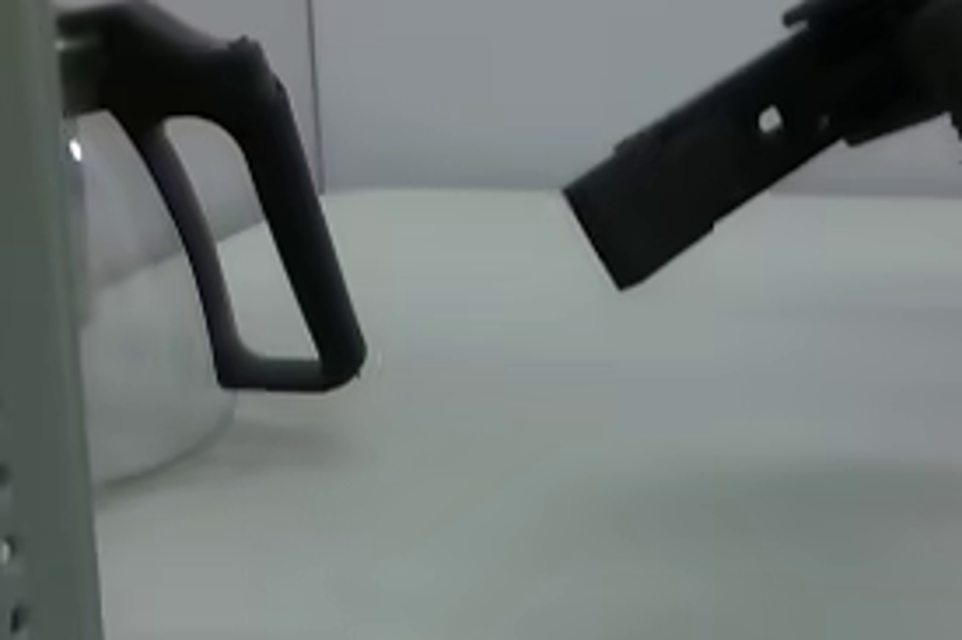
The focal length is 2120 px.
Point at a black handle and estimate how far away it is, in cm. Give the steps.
Location: (141, 68)
Edges: (126, 2), (334, 387)
Size in the image = sqrt((334 - 126)^2 + (387 - 2)^2) = 438 px
True size: about 10.9 cm
Distance from the camera = focal length * true size / size in the image = 2120 * 10.9 / 438 = 52.8 cm
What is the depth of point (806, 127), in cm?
34.9
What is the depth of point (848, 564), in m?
0.478
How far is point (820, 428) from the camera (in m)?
0.570
